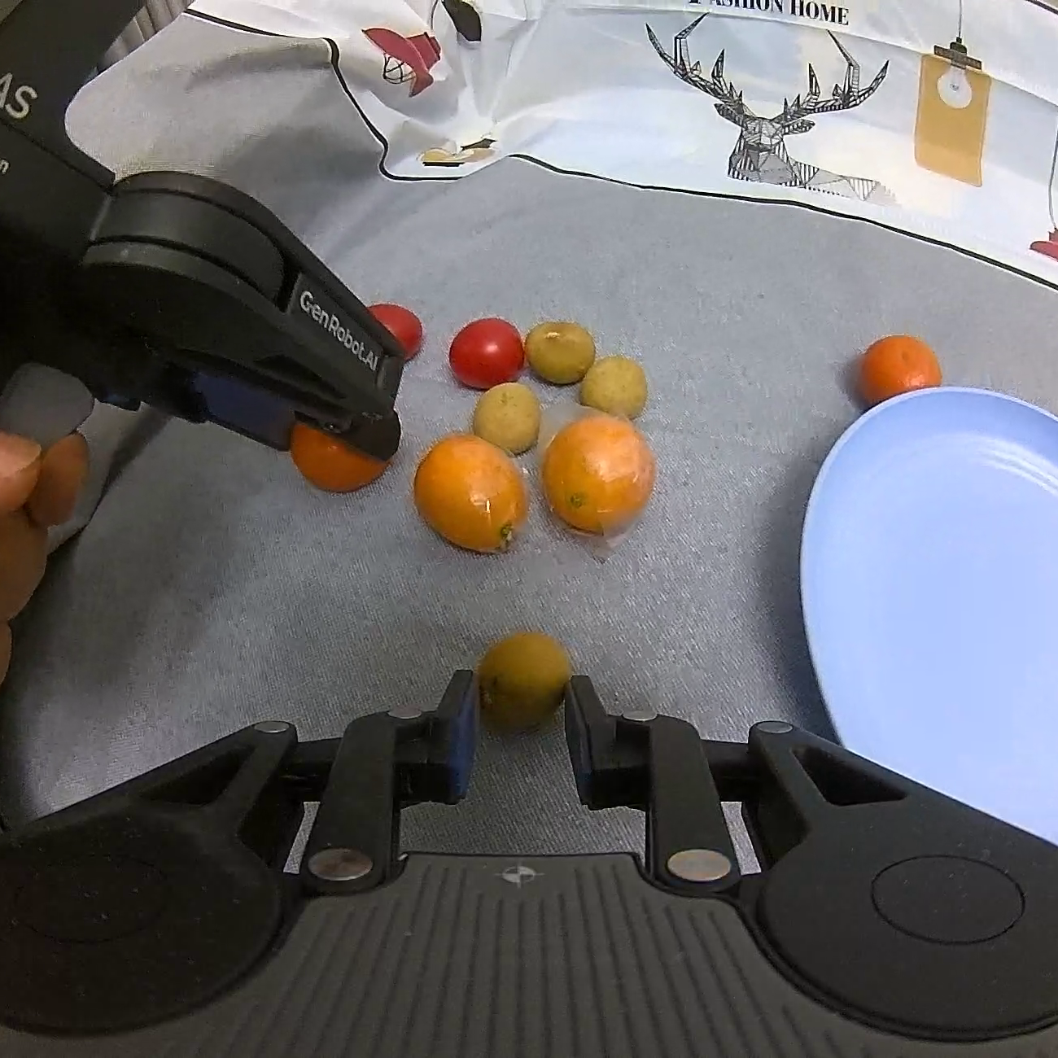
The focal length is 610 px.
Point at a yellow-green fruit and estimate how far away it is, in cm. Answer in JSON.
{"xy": [560, 351], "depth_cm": 23.9}
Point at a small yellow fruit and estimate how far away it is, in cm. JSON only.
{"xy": [614, 387], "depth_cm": 22.5}
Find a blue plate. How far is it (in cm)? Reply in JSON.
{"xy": [990, 578], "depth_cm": 17.7}
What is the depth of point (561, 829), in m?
0.161
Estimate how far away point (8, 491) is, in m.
0.078
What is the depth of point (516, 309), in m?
0.281
